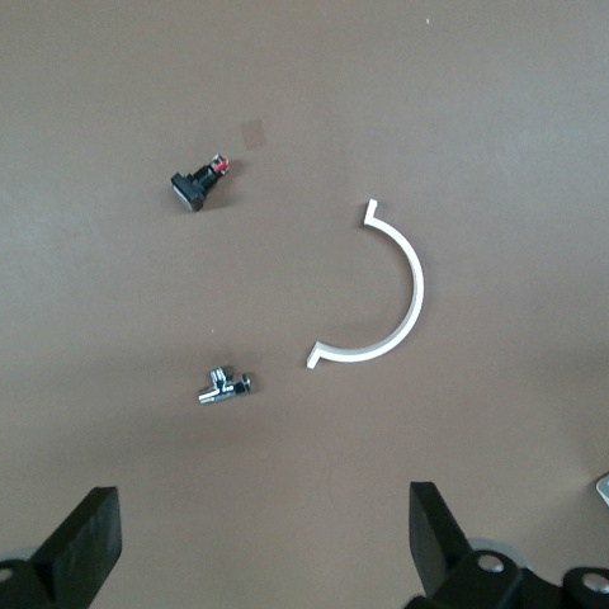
- depth from camera for the white curved strip @ (326, 352)
- 21.5 inches
- So is the white curved strip @ (326, 352) left of the fingers, or right of them?
- right
